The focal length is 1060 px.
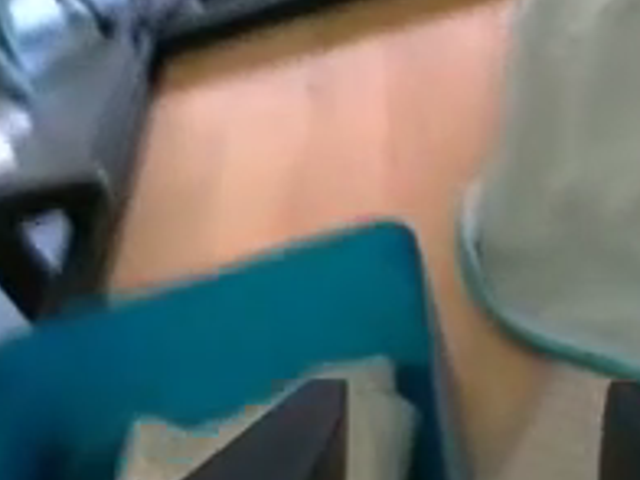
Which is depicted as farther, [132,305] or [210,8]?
[210,8]

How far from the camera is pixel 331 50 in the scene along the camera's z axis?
61.6cm

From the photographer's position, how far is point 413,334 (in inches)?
16.09

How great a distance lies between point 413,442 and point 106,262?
0.230 meters

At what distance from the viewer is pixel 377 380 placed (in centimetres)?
39.5

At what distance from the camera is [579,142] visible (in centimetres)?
44.7

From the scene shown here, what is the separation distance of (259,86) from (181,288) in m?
0.234

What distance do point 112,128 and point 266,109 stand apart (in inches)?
3.46

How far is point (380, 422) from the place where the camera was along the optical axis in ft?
1.220

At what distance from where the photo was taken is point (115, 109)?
618mm

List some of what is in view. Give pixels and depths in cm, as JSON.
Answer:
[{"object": "bin", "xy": [148, 383], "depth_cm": 43.5}]

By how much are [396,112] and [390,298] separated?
6.77 inches

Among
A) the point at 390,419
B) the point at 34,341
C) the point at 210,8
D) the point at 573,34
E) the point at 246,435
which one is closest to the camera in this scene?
the point at 246,435

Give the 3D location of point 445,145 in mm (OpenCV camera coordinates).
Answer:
(62, -46, 515)

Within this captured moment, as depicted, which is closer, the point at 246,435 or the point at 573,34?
the point at 246,435

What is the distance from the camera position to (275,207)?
532mm

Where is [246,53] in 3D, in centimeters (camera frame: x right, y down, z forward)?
(-4.4, -11.3, 64.8)

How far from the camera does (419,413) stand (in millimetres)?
395
